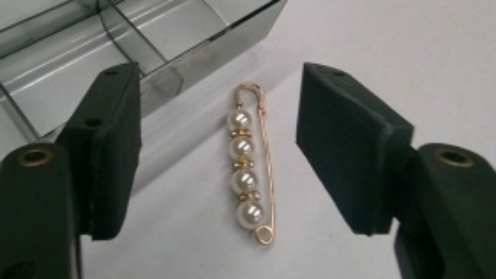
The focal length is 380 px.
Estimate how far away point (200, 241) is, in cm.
15.1
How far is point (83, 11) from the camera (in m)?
0.183
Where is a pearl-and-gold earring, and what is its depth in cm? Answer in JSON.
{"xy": [253, 216], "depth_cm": 15.3}
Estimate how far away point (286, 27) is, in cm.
22.0
